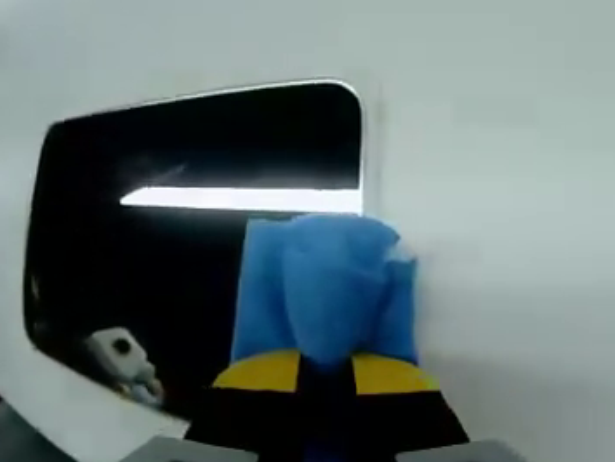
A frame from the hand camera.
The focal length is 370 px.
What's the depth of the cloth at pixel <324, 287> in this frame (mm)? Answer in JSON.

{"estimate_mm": 103}

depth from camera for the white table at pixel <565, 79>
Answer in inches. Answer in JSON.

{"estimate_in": 4.7}

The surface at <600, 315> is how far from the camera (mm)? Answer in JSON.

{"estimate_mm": 109}

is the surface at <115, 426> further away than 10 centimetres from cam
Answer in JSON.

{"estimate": true}

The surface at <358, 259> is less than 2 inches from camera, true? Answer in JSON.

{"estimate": false}

